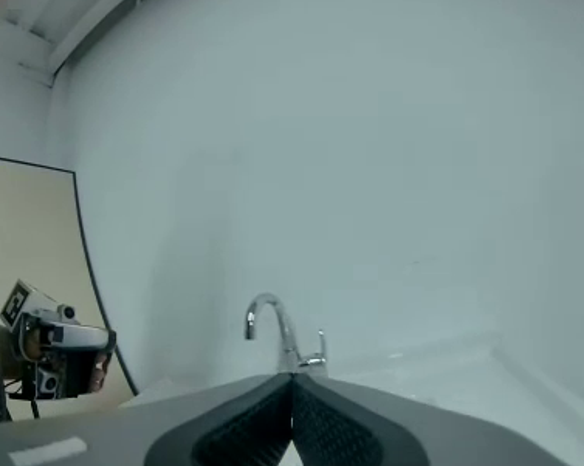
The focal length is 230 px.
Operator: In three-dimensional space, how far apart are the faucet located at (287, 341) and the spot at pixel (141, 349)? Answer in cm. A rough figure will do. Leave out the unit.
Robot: 64
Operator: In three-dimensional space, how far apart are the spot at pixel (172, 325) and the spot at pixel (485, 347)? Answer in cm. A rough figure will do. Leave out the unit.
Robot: 95
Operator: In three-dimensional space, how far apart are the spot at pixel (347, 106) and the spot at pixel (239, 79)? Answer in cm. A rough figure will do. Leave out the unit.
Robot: 38
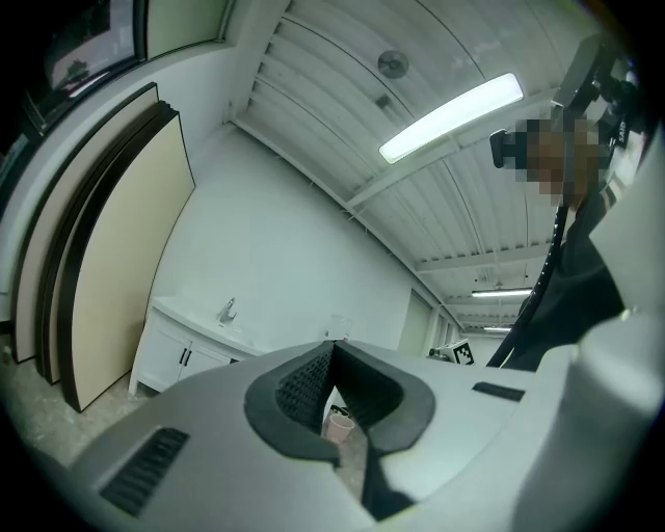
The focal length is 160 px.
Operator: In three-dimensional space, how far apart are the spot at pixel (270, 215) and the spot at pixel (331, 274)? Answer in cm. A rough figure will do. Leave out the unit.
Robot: 109
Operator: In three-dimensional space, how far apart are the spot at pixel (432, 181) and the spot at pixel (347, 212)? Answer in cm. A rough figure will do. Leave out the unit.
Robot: 131
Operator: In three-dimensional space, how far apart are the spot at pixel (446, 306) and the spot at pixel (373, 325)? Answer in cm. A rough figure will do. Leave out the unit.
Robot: 302
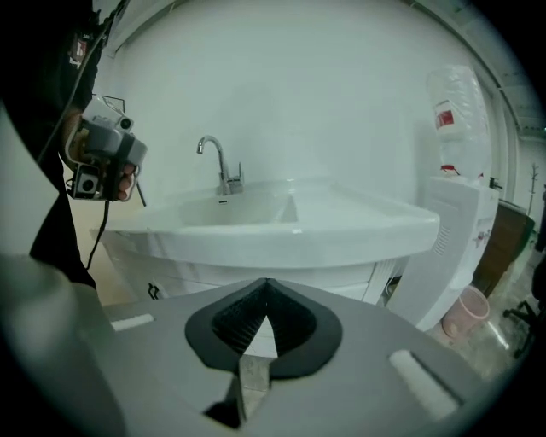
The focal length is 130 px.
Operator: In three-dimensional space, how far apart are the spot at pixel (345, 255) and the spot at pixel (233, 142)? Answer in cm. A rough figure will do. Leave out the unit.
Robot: 68
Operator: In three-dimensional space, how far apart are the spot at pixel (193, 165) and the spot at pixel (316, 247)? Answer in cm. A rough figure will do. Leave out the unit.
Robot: 79
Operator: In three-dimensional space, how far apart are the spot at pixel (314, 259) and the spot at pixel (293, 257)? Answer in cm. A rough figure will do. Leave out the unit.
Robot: 3
